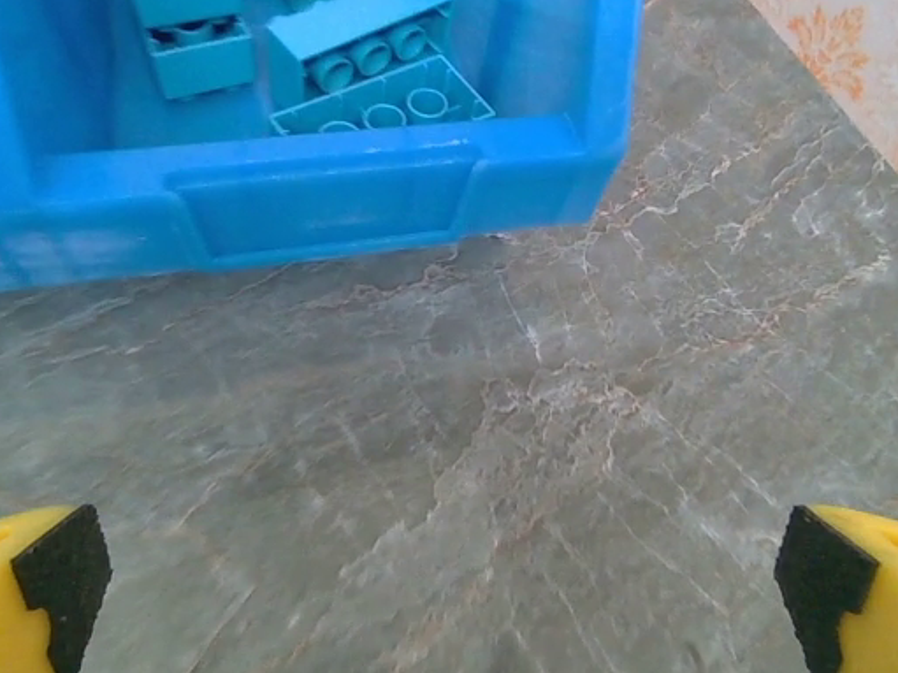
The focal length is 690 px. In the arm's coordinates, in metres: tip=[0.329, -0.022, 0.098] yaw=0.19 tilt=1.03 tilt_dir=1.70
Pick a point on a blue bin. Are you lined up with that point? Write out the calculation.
Blue bin: at (44, 167)
Spot straight below the gripper: (409, 619)
Error right in the picture ≈ -0.085 m
Error up in the picture ≈ 0.082 m
Picture right, in the arm's axes = (cos(yaw), sin(yaw)) = (cos(0.19), sin(0.19)) = (0.982, 0.189)
Picture up, in the arm's axes = (-sin(yaw), cos(yaw)) = (-0.189, 0.982)
Move = error right · picture right + error up · picture up = -0.085 · (0.982, 0.189) + 0.082 · (-0.189, 0.982) = (-0.099, 0.064) m
Target = tip + move = (0.329, -0.022) + (-0.099, 0.064) = (0.230, 0.042) m
Length of the move = √((-0.099)² + 0.064²) = 0.118 m
Lined up (within 0.02 m)? 0.118 ≥ 0.02, so no
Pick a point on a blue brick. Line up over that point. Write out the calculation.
Blue brick: at (361, 36)
Spot straight below the gripper: (409, 619)
Error right in the picture ≈ -0.021 m
Error up in the picture ≈ 0.164 m
Picture right, in the arm's axes = (cos(yaw), sin(yaw)) = (cos(0.19), sin(0.19)) = (0.982, 0.189)
Picture up, in the arm's axes = (-sin(yaw), cos(yaw)) = (-0.189, 0.982)
Move = error right · picture right + error up · picture up = -0.021 · (0.982, 0.189) + 0.164 · (-0.189, 0.982) = (-0.052, 0.157) m
Target = tip + move = (0.329, -0.022) + (-0.052, 0.157) = (0.277, 0.135) m
Length of the move = √((-0.052)² + 0.157²) = 0.165 m
Lined up to begin with (within 0.02 m)? 0.165 ≥ 0.02, so no
